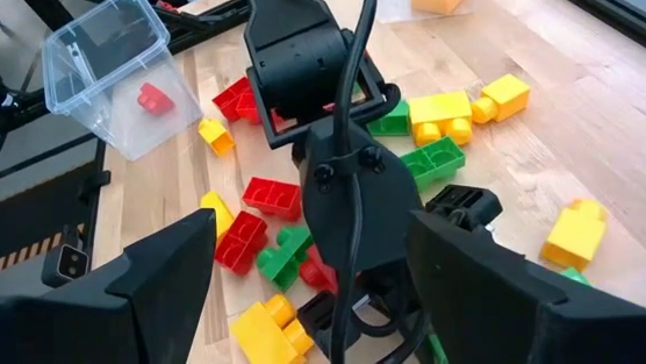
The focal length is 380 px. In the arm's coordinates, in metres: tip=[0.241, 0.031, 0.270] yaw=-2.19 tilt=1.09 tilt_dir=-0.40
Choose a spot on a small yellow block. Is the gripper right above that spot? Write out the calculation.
Small yellow block: at (572, 243)
Where the gripper would land: below the picture
Offset right in the picture ≈ 0.139 m
Offset up in the picture ≈ 0.082 m
Picture right, in the arm's axes = (cos(yaw), sin(yaw)) = (cos(-2.19), sin(-2.19)) = (-0.580, -0.814)
Picture up, in the arm's axes = (-sin(yaw), cos(yaw)) = (0.814, -0.580)
Move = offset right × picture right + offset up × picture up = 0.139 × (-0.580, -0.814) + 0.082 × (0.814, -0.580) = (-0.014, -0.161) m
Goal = tip + move = (0.241, 0.031) + (-0.014, -0.161) = (0.227, -0.130) m
Length of the move = √((-0.014)² + (-0.161)²) = 0.162 m
Lined up (within 0.02 m)? 0.162 ≥ 0.02, so no
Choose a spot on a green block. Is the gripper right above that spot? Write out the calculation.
Green block: at (435, 161)
Where the gripper would land: below the picture
Offset right in the picture ≈ 0.060 m
Offset up in the picture ≈ 0.189 m
Picture right, in the arm's axes = (cos(yaw), sin(yaw)) = (cos(-2.19), sin(-2.19)) = (-0.580, -0.814)
Picture up, in the arm's axes = (-sin(yaw), cos(yaw)) = (0.814, -0.580)
Move = offset right × picture right + offset up × picture up = 0.060 × (-0.580, -0.814) + 0.189 × (0.814, -0.580) = (0.119, -0.158) m
Goal = tip + move = (0.241, 0.031) + (0.119, -0.158) = (0.360, -0.127) m
Length of the move = √(0.119² + (-0.158)²) = 0.198 m
Lined up (within 0.02 m)? 0.198 ≥ 0.02, so no
